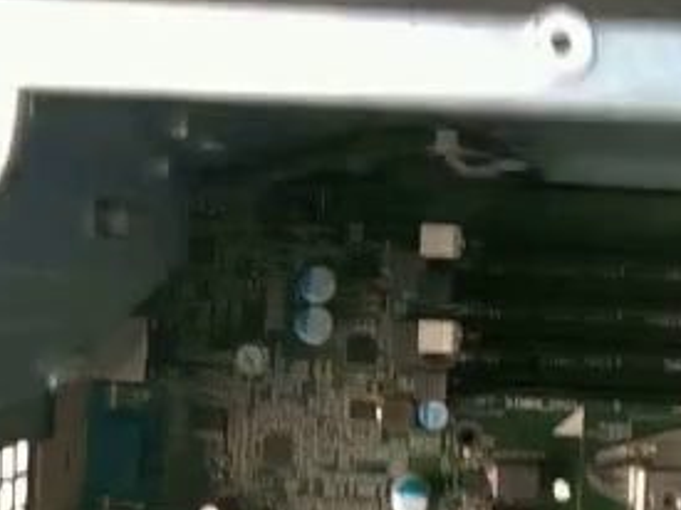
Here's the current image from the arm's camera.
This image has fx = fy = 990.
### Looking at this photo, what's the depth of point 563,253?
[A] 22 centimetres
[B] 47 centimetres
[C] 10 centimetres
A

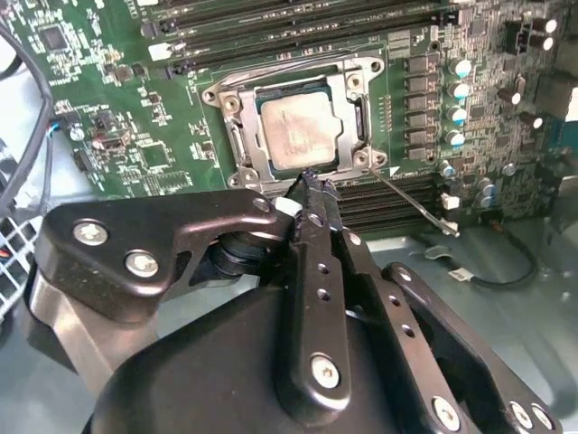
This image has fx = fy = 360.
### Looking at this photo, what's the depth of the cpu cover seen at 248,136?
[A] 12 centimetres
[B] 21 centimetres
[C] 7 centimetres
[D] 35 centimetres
B

